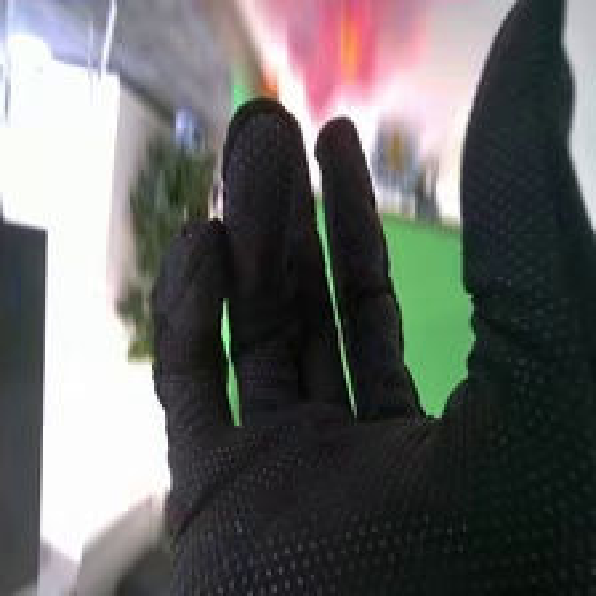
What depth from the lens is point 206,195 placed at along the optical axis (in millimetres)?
2622

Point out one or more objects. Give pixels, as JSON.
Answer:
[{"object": "blurred pink-red flower", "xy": [325, 46]}]
